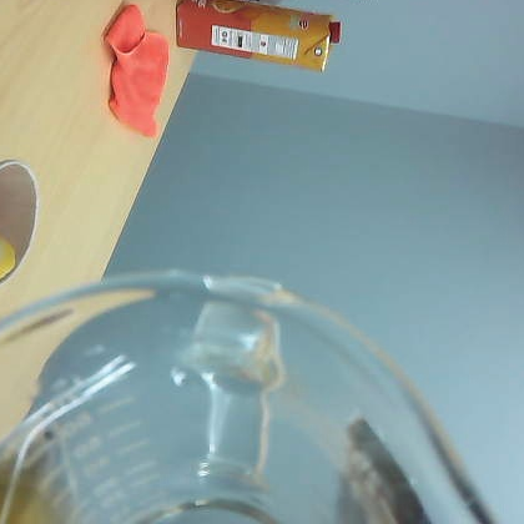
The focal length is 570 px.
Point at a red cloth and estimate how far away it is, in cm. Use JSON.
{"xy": [140, 67], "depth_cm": 68.1}
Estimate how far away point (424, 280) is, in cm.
187.2
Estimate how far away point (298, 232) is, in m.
2.026
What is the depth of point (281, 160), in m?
2.266
